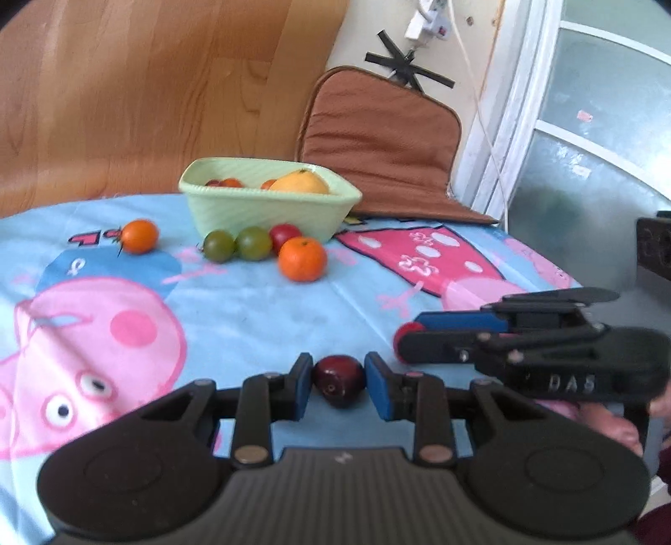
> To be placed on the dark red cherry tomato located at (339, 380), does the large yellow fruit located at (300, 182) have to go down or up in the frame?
Down
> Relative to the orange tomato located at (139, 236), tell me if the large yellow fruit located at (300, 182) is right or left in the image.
Right
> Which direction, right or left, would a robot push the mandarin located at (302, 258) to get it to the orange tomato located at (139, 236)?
Left
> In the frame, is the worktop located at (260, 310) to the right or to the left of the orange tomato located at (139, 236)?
Right
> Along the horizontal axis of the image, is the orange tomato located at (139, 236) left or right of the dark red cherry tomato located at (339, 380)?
Left
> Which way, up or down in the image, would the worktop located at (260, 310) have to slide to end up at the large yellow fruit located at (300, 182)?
Up
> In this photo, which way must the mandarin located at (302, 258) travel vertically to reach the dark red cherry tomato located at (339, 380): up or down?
Down
